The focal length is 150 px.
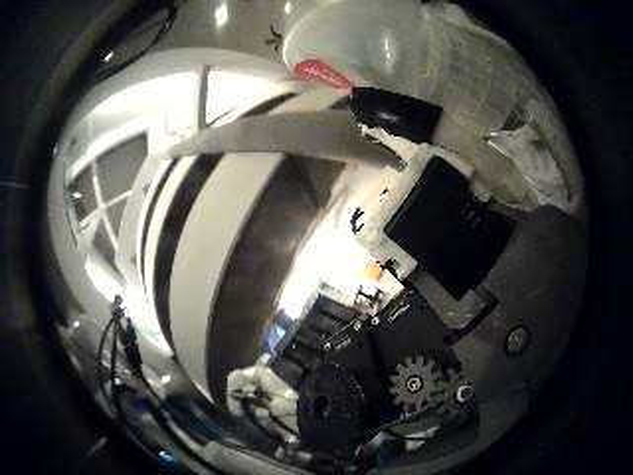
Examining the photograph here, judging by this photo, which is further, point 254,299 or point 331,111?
point 254,299

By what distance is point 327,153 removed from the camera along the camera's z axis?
5.644 ft

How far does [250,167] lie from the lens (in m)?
2.08

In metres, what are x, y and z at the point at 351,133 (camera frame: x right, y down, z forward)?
(0.393, -1.092, 1.420)

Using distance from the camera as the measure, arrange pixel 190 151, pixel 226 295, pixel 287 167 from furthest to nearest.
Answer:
1. pixel 190 151
2. pixel 287 167
3. pixel 226 295

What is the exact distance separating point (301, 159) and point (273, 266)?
1.92m

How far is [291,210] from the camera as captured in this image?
102.70 inches

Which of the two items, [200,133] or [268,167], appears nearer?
[268,167]

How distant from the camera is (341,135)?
1.48 metres

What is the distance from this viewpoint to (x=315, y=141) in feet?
5.42

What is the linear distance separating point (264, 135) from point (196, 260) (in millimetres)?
2042

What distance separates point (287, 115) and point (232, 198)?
4.455ft

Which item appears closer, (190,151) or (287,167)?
(287,167)

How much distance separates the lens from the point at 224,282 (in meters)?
1.70

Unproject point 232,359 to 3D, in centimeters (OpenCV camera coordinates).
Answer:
(-161.9, 245.9, 216.4)

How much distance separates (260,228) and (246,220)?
0.30 m

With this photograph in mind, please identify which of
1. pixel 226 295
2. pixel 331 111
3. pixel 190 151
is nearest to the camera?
pixel 331 111

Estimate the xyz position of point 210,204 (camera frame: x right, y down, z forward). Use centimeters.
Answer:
(-158.4, -45.1, 199.3)

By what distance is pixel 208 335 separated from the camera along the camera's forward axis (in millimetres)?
1582

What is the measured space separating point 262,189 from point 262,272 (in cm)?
134.7

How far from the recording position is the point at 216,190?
2.07 metres

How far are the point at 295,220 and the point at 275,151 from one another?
1286mm

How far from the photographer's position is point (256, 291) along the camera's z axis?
7.865 ft
